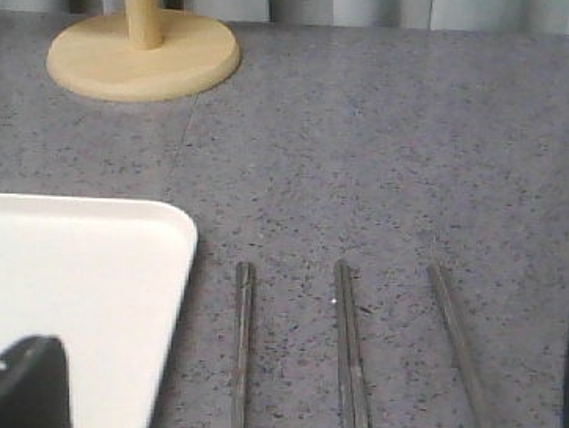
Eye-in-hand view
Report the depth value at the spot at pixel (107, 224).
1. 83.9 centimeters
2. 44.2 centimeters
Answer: 2
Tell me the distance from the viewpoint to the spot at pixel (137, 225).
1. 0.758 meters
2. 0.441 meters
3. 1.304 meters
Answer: 2
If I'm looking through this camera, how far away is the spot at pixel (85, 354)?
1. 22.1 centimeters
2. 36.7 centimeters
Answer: 2
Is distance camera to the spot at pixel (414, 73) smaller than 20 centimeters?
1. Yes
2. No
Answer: 2
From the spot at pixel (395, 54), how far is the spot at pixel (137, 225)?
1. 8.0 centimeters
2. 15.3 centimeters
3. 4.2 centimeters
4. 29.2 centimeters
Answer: 4
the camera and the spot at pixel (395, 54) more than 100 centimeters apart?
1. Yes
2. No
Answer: 2
